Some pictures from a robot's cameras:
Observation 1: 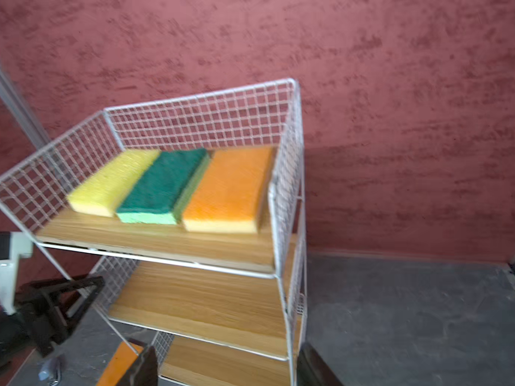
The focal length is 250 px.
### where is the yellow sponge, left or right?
left

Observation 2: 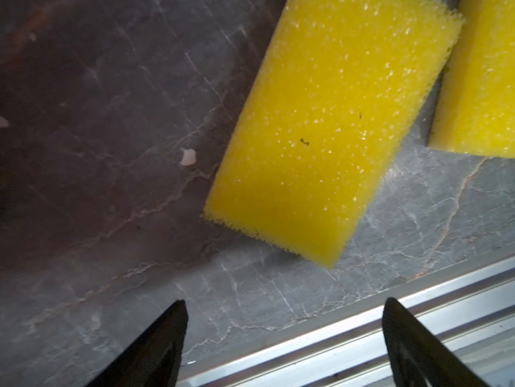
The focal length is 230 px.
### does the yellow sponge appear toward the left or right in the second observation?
right

